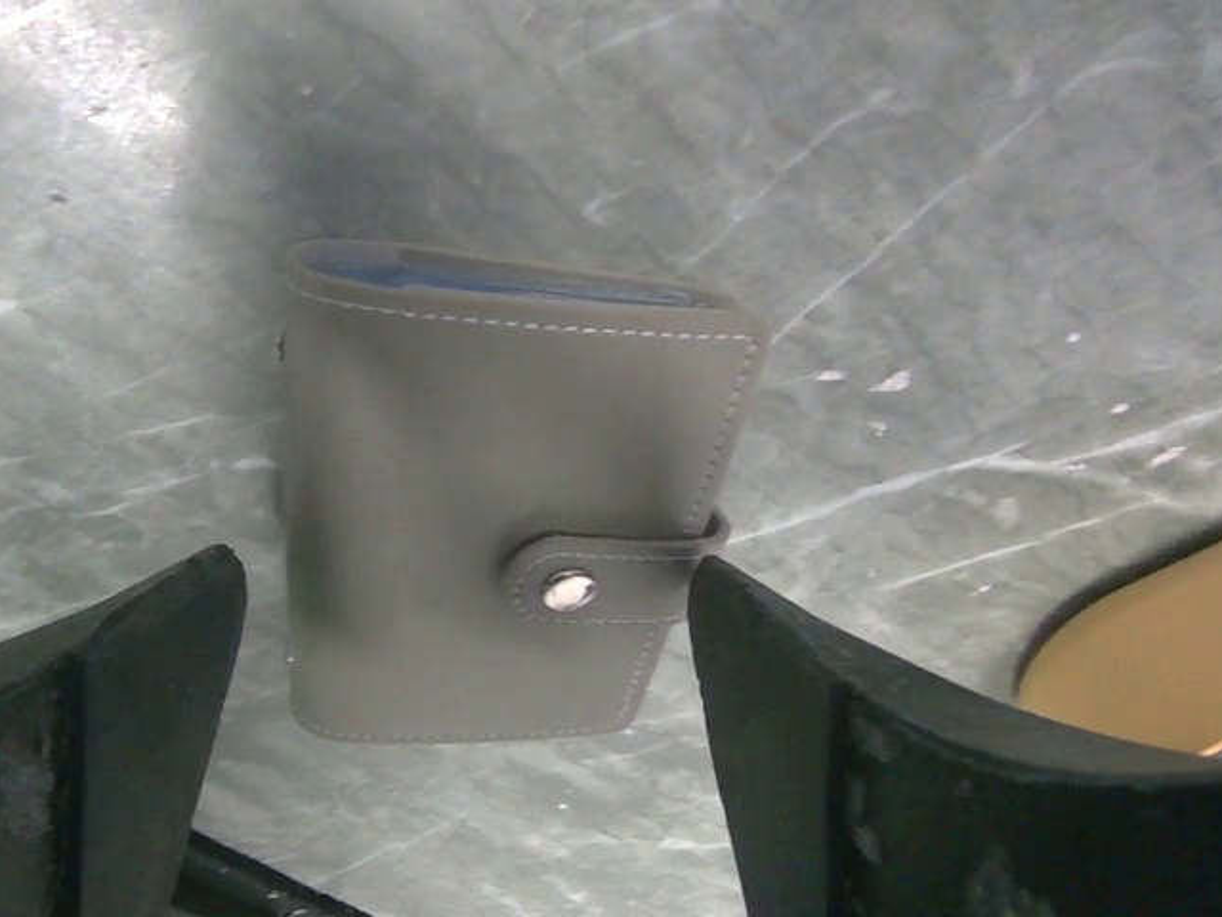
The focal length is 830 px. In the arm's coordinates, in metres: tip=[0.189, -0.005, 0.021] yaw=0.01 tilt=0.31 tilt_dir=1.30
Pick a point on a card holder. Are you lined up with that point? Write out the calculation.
Card holder: pixel (520, 392)
Spot straight below the gripper: (464, 560)
Offset right in the picture ~ 0.009 m
Offset up in the picture ~ 0.036 m
Picture right, in the arm's axes = (cos(yaw), sin(yaw)) = (cos(0.01), sin(0.01)) = (1.000, 0.010)
Picture up, in the arm's axes = (-sin(yaw), cos(yaw)) = (-0.010, 1.000)
Move = offset right * picture right + offset up * picture up = 0.009 * (1.000, 0.010) + 0.036 * (-0.010, 1.000) = (0.009, 0.036) m
Goal = tip + move = (0.189, -0.005) + (0.009, 0.036) = (0.198, 0.031) m
Length of the move = sqrt(0.009**2 + 0.036**2) = 0.037 m
Lined up (within 0.02 m)? 0.037 >= 0.02, so no
